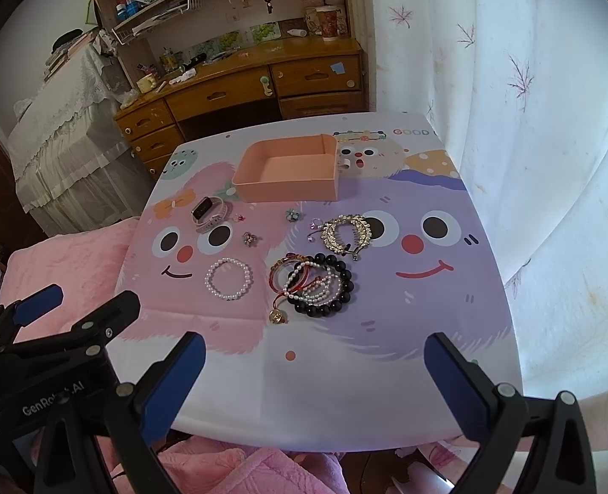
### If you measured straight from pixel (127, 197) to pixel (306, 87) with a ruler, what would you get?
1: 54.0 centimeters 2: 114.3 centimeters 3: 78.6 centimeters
2: 114.3 centimeters

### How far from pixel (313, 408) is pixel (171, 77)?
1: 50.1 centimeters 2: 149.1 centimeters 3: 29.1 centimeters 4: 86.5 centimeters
2: 149.1 centimeters

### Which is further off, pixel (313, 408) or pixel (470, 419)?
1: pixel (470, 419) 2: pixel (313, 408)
2: pixel (313, 408)

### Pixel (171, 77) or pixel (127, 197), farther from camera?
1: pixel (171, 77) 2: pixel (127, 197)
2: pixel (127, 197)

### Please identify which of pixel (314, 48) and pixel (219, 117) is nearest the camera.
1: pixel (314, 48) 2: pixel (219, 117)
1: pixel (314, 48)

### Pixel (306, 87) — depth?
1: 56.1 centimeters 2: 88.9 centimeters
2: 88.9 centimeters

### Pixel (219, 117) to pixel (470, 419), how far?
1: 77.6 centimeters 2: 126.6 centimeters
2: 126.6 centimeters

